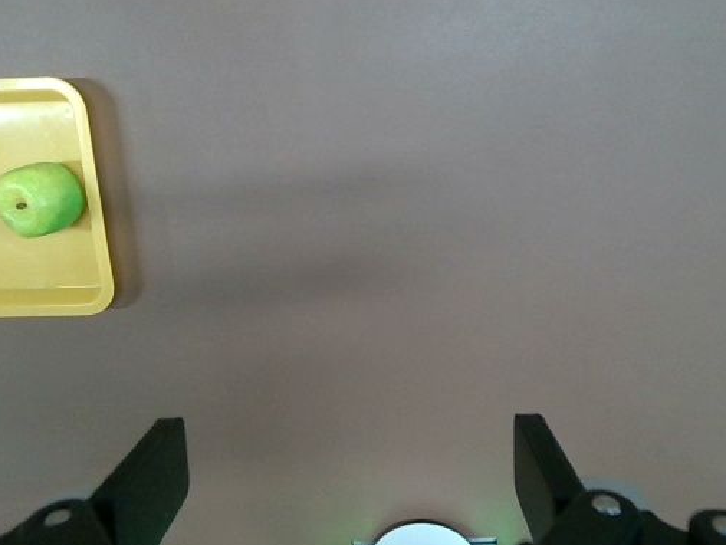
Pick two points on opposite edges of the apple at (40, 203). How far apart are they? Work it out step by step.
Actual span: about 7.3 cm
Edges: (28, 166), (51, 234)
Apparent span = sqrt((51 - 28)^2 + (234 - 166)^2) = 72 px
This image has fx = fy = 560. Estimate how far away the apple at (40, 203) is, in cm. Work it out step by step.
Depth = focal length * actual span / apparent span = 560 * 7.3 / 72 = 56.8 cm
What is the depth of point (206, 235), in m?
0.633
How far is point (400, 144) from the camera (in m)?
0.596
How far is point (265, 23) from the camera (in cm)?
57.3
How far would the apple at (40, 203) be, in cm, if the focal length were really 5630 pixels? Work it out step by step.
Depth = focal length * actual span / apparent span = 5630 * 7.3 / 72 = 570.8 cm
